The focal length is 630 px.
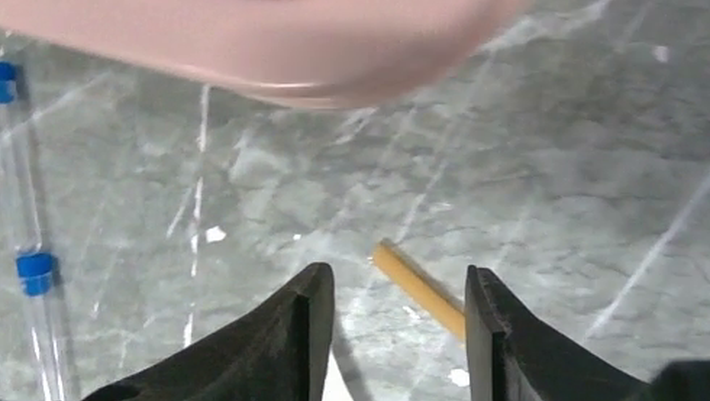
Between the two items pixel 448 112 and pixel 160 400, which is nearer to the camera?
pixel 160 400

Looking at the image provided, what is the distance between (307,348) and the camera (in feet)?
0.403

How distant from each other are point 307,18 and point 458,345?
0.572 feet

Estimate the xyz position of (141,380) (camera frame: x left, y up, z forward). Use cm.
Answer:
(2.8, -2.4, 8.6)

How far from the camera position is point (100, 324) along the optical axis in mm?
291

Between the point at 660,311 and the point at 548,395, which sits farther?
the point at 660,311

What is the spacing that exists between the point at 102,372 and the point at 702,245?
255 millimetres

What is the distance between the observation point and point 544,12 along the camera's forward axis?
197 millimetres

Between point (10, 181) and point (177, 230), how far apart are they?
0.087 meters

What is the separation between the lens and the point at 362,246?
0.235m

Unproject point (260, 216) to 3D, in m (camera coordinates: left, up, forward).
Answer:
(0.036, -0.006, 0.250)

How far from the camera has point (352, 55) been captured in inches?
2.88

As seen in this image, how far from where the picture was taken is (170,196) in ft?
0.870

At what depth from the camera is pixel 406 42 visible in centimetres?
7.0

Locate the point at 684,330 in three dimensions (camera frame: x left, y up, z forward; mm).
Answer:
(-108, -43, 195)

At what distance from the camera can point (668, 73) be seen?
18.5 centimetres

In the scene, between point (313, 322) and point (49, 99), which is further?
point (49, 99)

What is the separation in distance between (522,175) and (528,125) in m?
0.017

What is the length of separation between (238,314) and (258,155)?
66 millimetres

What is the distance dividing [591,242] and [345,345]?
3.99 inches

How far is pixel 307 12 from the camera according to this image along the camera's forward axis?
75mm

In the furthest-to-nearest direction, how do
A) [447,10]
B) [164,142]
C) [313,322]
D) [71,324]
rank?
1. [71,324]
2. [164,142]
3. [313,322]
4. [447,10]

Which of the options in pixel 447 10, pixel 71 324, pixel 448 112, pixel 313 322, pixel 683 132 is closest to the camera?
pixel 447 10
